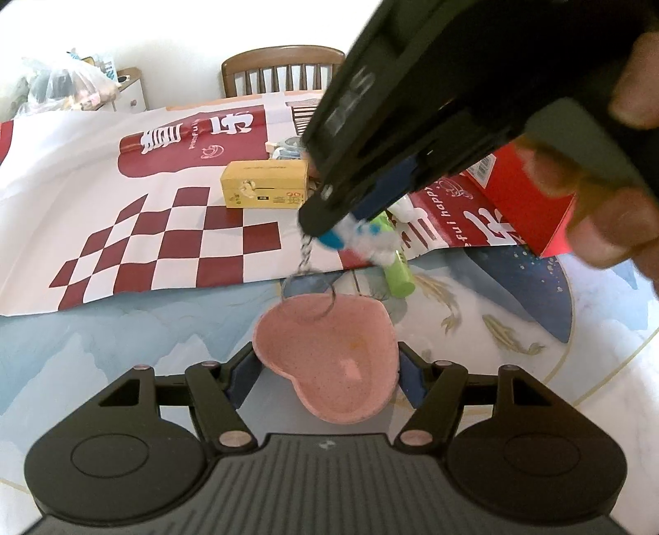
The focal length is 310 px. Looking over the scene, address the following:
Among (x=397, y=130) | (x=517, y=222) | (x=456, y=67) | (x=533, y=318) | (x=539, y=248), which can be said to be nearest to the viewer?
(x=456, y=67)

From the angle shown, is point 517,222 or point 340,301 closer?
point 340,301

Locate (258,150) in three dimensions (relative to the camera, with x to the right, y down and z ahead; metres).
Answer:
(-0.077, -0.139, 0.324)

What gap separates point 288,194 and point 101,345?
18.2cm

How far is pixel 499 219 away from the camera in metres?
0.25

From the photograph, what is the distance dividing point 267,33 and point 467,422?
3.960 feet

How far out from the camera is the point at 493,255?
222 mm

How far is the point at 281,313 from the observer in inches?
5.85

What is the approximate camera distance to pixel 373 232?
0.15m

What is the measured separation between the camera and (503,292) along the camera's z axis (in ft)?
0.65

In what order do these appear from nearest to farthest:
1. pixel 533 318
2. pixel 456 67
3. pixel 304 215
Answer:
pixel 456 67 → pixel 304 215 → pixel 533 318

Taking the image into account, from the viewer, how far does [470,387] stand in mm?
86

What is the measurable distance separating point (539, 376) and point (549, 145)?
15.0 centimetres

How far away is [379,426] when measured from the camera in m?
0.14

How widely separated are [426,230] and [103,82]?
0.88 meters

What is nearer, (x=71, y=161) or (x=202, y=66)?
(x=71, y=161)

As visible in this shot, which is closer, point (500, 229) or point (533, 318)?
point (533, 318)

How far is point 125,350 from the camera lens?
160mm

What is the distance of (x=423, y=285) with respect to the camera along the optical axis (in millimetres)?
200

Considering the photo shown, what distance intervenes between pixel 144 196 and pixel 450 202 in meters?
0.29

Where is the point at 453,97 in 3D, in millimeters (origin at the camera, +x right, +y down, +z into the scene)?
(33, -46, 65)

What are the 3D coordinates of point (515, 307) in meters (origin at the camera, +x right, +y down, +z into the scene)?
(0.134, 0.023, 0.188)

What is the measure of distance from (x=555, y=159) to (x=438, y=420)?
8.4 cm
